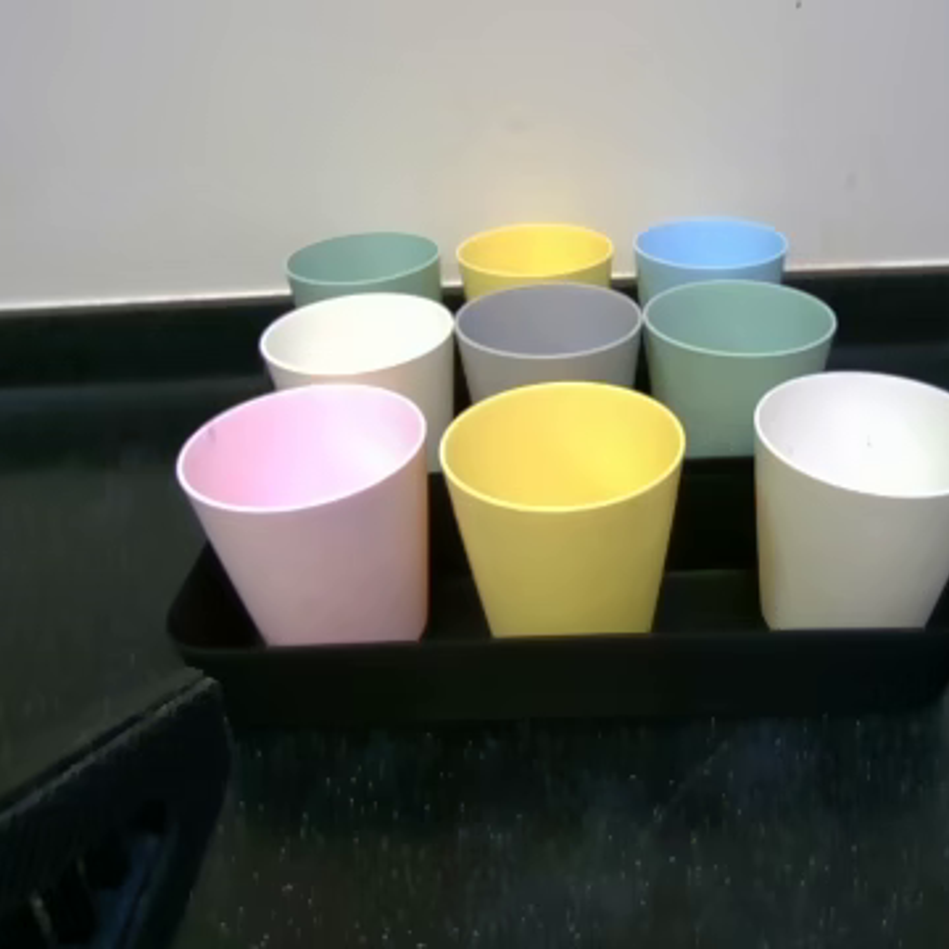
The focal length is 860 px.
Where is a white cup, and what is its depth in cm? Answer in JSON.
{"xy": [879, 452], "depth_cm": 29.8}
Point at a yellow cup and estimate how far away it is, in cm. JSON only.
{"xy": [562, 449], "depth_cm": 29.8}
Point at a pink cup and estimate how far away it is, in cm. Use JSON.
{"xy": [304, 460], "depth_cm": 30.0}
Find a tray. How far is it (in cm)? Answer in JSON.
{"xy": [715, 668], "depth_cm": 26.9}
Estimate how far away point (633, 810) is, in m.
0.255
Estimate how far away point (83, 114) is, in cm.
42.4
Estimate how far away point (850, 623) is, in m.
0.270
